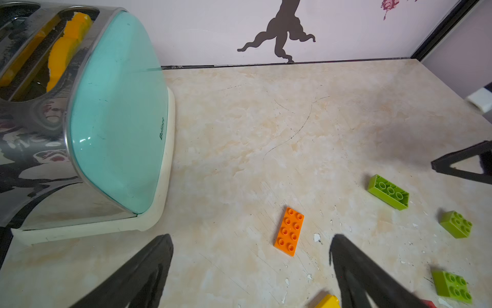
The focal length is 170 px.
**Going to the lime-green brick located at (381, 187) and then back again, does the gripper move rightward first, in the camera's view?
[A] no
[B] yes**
B

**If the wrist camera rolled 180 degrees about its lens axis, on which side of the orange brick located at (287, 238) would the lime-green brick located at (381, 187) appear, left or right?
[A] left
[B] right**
A

